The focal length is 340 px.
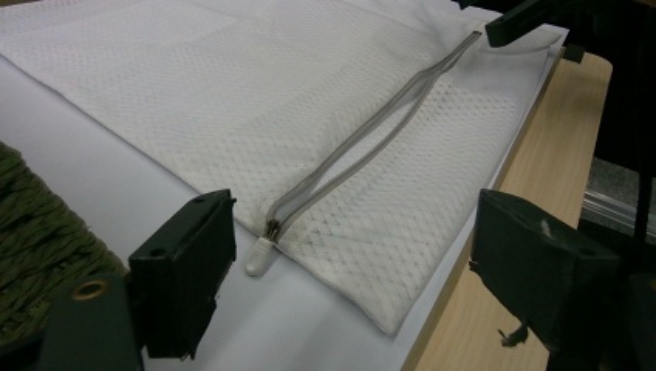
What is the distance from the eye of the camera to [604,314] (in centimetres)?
6.3

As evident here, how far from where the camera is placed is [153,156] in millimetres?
232

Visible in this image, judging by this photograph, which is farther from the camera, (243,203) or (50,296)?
(243,203)

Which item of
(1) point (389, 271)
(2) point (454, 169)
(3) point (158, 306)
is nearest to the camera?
(3) point (158, 306)

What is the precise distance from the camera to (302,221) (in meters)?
0.20

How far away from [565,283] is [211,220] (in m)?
0.08

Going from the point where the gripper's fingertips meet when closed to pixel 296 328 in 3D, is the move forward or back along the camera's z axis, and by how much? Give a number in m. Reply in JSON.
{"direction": "forward", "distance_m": 0.049}

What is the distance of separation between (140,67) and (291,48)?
0.475 feet

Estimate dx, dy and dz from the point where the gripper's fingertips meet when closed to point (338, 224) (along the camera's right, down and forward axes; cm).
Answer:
(-0.4, 1.5, 8.3)

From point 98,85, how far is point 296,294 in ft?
0.83

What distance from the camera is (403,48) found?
351 mm

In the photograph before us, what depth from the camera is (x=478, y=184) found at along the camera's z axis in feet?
0.72

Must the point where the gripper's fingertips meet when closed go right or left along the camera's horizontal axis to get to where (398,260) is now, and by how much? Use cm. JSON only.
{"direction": "right", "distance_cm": 2.8}

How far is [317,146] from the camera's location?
24.4cm

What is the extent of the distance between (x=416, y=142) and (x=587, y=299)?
199mm

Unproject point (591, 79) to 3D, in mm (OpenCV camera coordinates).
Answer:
(289, -116, 365)

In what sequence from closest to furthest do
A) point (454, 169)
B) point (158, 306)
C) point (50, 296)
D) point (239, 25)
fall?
point (158, 306) → point (50, 296) → point (454, 169) → point (239, 25)

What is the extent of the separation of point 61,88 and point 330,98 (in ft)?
0.74

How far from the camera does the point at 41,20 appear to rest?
356 mm

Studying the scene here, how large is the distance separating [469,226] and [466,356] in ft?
0.25

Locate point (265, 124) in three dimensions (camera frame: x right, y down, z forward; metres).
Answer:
(-0.048, -0.047, 0.258)

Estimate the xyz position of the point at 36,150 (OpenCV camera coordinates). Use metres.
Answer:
(-0.203, -0.024, 0.232)

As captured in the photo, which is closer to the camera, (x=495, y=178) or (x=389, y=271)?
(x=389, y=271)

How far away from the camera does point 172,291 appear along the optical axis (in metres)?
0.07

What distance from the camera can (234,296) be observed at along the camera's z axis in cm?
17.2

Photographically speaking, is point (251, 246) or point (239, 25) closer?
point (251, 246)

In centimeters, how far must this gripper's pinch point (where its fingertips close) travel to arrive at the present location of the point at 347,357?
8.3
